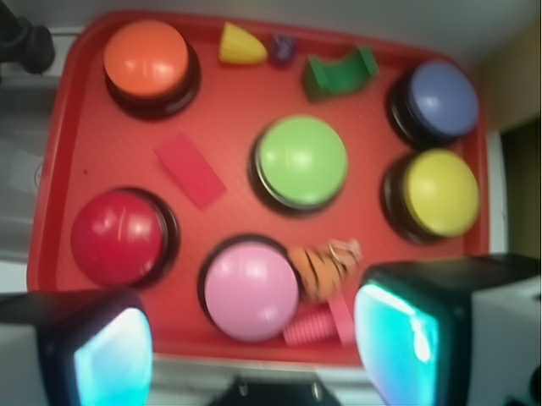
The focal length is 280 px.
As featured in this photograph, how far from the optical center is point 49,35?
0.793ft

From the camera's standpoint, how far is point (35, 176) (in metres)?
0.242

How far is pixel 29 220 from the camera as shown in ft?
0.773

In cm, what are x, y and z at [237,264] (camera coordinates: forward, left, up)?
(20.7, 1.5, -4.2)

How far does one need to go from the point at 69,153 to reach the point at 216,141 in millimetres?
130

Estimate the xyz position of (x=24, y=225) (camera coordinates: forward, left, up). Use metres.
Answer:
(0.235, 0.209, -0.016)

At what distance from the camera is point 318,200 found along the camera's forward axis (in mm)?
221

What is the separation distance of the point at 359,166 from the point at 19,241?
316 millimetres

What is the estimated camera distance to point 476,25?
0.228m

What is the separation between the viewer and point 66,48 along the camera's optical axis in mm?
257

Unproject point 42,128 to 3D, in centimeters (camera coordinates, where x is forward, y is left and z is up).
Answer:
(24.9, 20.2, 7.4)

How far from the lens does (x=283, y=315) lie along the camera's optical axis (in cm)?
20.6

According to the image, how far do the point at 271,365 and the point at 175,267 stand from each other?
11.4cm

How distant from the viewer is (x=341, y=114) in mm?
264

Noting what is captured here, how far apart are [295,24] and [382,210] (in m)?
0.194

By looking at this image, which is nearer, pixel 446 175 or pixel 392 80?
pixel 446 175

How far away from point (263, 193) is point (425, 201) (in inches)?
5.29

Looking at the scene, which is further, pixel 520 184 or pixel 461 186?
pixel 520 184

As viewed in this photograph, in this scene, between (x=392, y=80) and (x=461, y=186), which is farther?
(x=392, y=80)

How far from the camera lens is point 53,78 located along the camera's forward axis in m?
0.254

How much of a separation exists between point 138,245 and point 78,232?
0.048m
